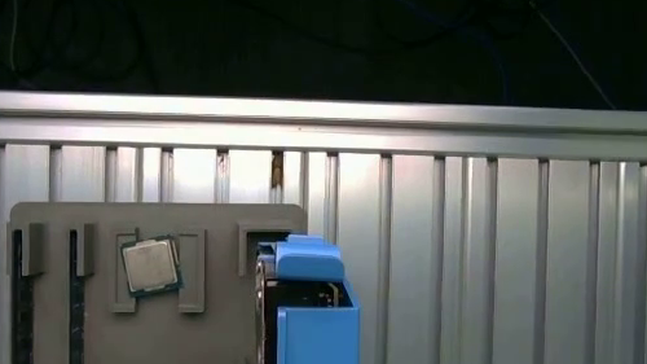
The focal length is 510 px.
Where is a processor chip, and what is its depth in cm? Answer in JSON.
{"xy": [150, 261], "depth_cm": 35.0}
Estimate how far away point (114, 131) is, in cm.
36.9
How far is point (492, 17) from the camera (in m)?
1.21
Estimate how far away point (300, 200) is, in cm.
37.8
